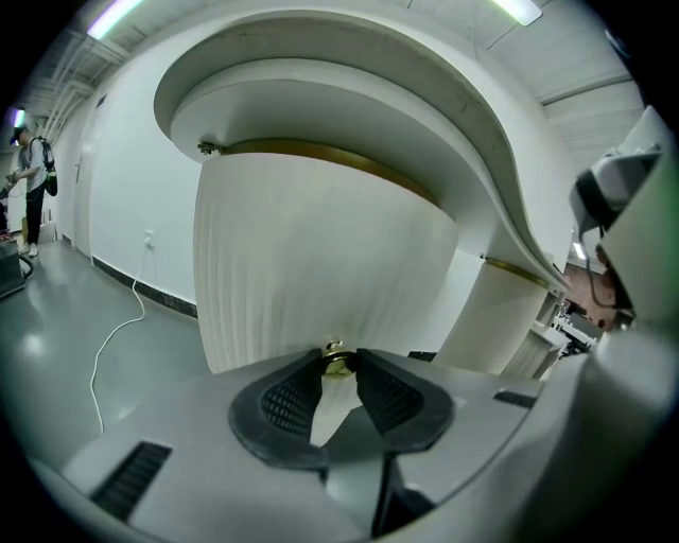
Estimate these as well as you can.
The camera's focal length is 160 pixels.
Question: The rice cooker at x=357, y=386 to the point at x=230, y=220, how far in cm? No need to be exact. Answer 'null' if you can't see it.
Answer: null

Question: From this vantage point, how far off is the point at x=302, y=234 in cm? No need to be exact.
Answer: Around 10 cm

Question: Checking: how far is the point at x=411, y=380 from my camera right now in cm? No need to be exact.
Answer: Around 7 cm

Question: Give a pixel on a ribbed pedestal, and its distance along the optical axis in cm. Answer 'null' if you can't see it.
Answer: x=318, y=264, 10 cm

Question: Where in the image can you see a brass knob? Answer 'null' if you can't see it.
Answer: x=335, y=361

